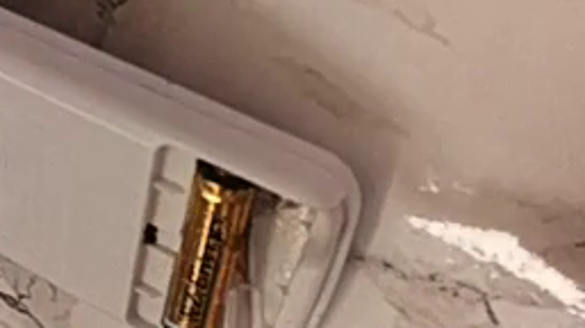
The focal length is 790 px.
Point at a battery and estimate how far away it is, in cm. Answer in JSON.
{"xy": [221, 201], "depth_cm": 13.2}
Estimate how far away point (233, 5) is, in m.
0.153
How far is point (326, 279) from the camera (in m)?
0.142
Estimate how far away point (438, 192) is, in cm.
13.1
